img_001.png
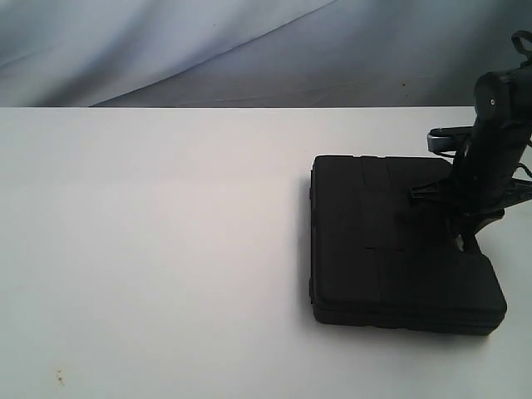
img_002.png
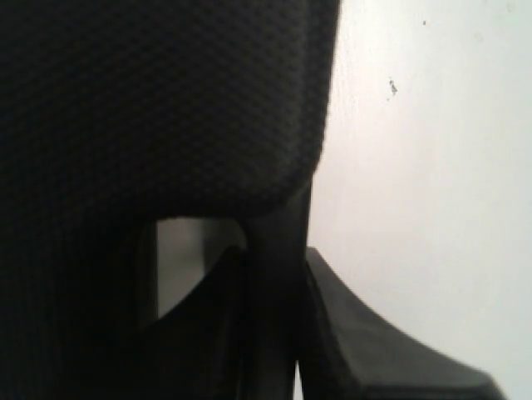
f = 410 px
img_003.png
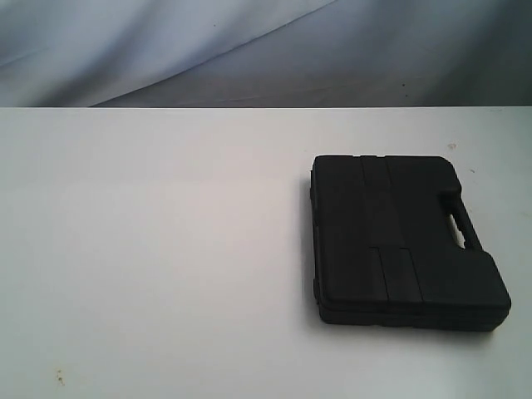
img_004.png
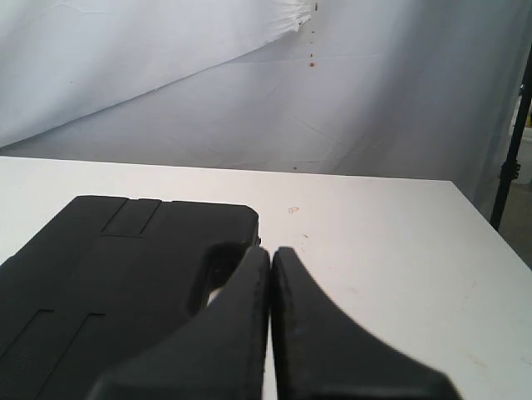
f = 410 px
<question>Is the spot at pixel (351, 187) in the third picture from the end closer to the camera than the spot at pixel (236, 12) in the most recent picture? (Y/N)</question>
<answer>Y</answer>
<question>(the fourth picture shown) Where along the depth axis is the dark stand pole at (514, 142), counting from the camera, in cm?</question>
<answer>100.7 cm</answer>
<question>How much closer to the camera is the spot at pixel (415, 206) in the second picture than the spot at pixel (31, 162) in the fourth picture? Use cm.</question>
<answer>55.5 cm</answer>
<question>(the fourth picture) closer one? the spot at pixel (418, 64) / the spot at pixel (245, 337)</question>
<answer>The spot at pixel (245, 337)</answer>
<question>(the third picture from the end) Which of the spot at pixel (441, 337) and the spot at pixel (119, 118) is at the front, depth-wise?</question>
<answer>The spot at pixel (119, 118)</answer>
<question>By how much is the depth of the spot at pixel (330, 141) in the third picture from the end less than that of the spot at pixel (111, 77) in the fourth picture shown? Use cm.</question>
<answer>77.2 cm</answer>
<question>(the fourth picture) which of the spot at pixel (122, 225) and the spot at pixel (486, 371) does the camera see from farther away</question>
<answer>The spot at pixel (122, 225)</answer>
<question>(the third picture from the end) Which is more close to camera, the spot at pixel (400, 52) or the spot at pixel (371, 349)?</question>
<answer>The spot at pixel (371, 349)</answer>
